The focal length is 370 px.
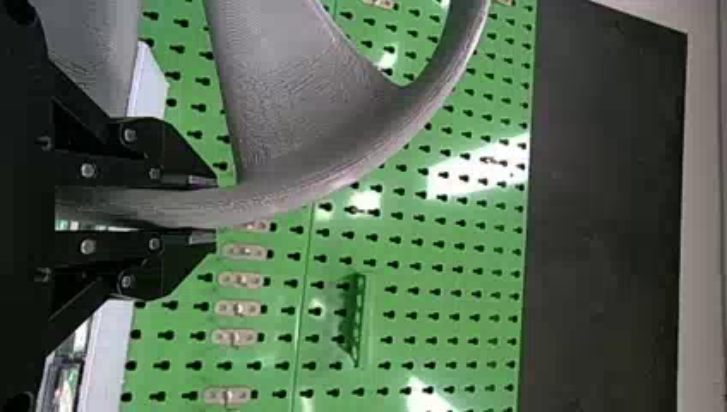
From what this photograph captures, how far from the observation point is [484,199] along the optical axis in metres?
0.824

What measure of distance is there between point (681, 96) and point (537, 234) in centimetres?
70.9

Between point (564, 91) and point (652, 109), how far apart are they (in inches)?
13.04

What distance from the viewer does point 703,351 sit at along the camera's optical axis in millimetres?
1085

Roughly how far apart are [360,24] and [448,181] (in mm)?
375

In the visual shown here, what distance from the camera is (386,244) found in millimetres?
748

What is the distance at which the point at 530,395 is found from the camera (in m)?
0.902

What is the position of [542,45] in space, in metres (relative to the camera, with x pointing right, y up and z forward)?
(0.475, 0.440, 0.984)

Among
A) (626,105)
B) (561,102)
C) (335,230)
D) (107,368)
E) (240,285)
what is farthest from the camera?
(626,105)

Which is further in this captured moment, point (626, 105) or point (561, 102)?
point (626, 105)

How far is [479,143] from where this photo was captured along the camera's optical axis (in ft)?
2.729

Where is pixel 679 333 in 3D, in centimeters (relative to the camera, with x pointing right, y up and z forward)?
(91.5, -36.1, 106.5)

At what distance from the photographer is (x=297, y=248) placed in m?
0.695

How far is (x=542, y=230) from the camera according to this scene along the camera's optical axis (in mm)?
948

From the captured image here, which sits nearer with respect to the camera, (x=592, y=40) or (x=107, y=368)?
(x=107, y=368)

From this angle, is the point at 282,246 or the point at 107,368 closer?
the point at 107,368

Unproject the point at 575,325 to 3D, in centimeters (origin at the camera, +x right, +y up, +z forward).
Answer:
(54.8, -30.2, 95.8)

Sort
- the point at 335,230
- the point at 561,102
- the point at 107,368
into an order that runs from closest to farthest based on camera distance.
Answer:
the point at 107,368 → the point at 335,230 → the point at 561,102

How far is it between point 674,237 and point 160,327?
1357 millimetres

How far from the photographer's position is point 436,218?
78.5 centimetres

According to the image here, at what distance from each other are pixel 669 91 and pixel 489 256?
2.829 ft

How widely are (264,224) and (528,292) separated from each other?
665mm

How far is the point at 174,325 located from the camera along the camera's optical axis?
24.59 inches
